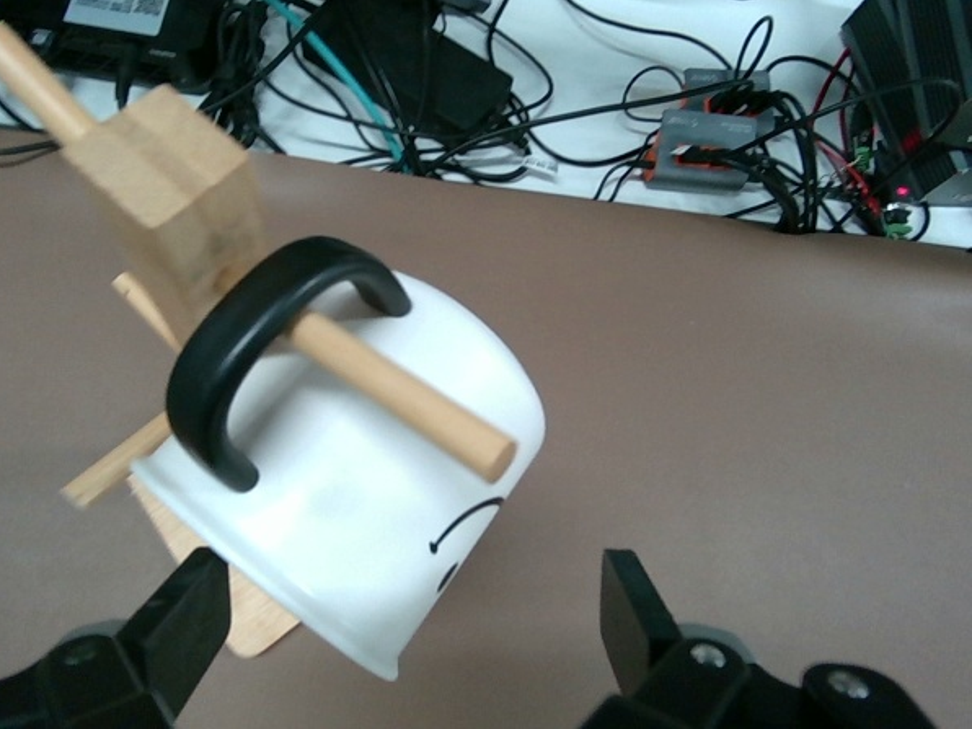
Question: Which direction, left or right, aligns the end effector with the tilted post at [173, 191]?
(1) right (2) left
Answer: 2

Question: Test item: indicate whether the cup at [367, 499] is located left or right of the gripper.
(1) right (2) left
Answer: 2

